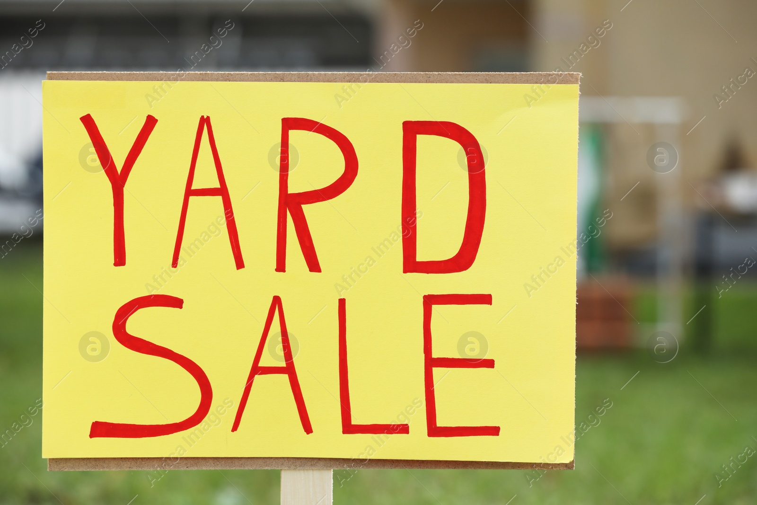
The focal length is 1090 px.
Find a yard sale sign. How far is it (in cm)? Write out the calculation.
Pixel: (311, 266)
Edge pixels: (46, 262), (572, 274)
Size in the image = √((572 − 46)² + (274 − 262)²) = 526 px
Actual size ≈ 29.8 cm
Depth = focal length × actual size / size in the image = 1090 × 29.8 / 526 = 61.8 cm
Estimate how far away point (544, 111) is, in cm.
61.7
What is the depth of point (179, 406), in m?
0.622
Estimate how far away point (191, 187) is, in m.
0.617
